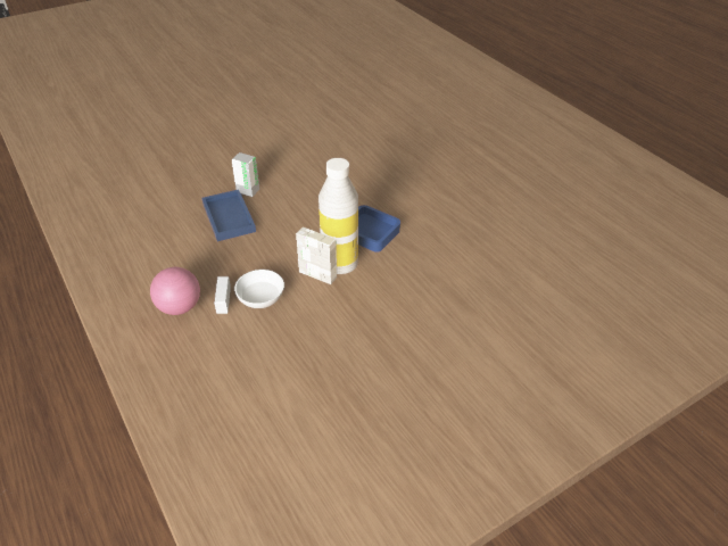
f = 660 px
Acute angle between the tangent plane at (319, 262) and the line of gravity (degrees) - 0°
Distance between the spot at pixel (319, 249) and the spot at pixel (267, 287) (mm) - 94 millimeters
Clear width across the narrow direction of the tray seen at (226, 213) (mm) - 52 millimeters
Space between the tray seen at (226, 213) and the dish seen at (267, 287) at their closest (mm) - 107 millimeters
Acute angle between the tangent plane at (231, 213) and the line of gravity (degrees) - 90°
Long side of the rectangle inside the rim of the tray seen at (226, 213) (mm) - 92 millimeters
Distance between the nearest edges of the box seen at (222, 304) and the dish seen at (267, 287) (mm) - 10 millimeters
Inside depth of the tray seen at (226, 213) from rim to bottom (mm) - 8 millimeters
